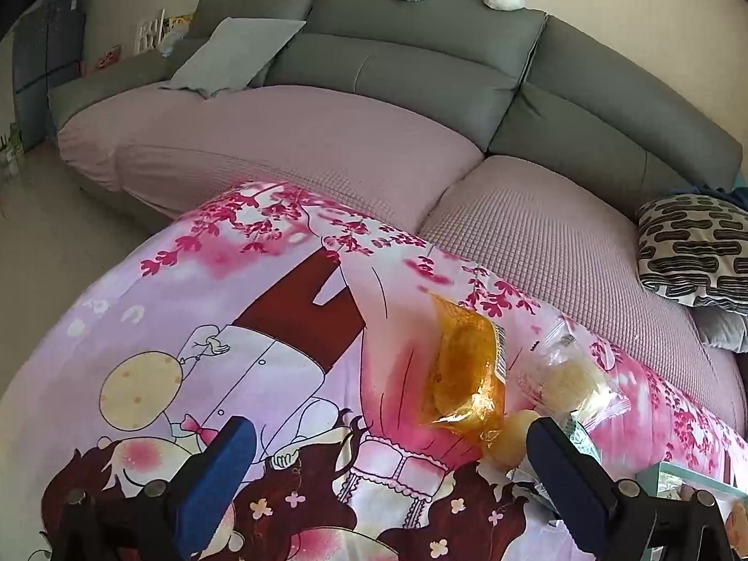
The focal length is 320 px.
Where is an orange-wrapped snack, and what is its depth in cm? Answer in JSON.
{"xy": [465, 387], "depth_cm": 19.4}
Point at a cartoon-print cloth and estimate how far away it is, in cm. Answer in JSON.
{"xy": [280, 308], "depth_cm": 23.4}
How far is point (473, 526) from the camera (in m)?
0.176
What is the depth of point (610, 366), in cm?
28.9
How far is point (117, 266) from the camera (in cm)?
21.4
